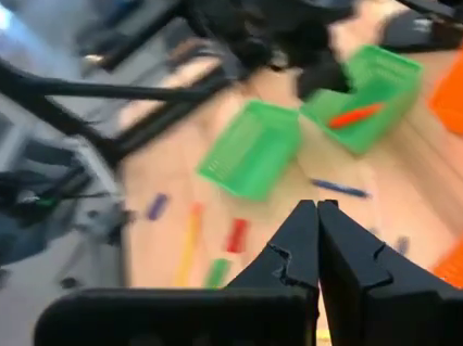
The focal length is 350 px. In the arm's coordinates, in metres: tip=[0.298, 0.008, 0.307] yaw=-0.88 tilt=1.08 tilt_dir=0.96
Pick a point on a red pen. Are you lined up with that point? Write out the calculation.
Red pen: pixel (354, 116)
Spot straight below the gripper: below the image
Gap right in the image ≈ -0.045 m
Gap up in the image ≈ 0.317 m
Image right, in the arm's axes = (cos(yaw), sin(yaw)) = (cos(-0.88), sin(-0.88)) = (0.637, -0.771)
Image up, in the arm's axes = (-sin(yaw), cos(yaw)) = (0.771, 0.637)
Move = gap right * image right + gap up * image up = -0.045 * (0.637, -0.771) + 0.317 * (0.771, 0.637) = (0.216, 0.237) m
New position = tip + move = (0.298, 0.008) + (0.216, 0.237) = (0.514, 0.245) m
Distance to move = sqrt(0.216^2 + 0.237^2) = 0.321 m
Lined up (within 0.02 m)? 0.321 >= 0.02, so no
